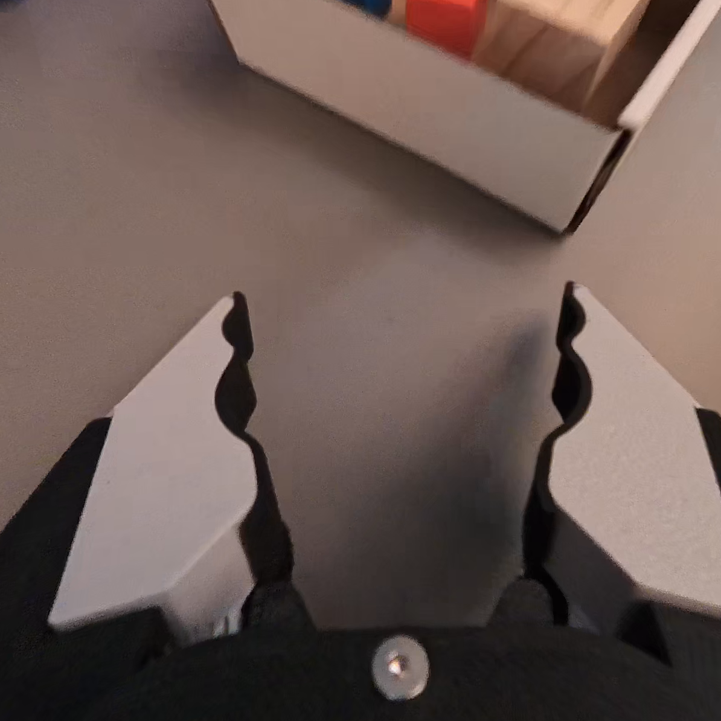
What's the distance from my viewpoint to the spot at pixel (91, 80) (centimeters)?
20 cm
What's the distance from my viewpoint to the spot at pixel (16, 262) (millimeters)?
188 mm
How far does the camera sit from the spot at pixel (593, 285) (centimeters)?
16 cm
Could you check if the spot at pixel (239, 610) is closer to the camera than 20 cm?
Yes
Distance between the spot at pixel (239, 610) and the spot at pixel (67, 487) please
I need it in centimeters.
3 cm
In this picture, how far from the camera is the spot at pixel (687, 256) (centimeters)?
15 cm
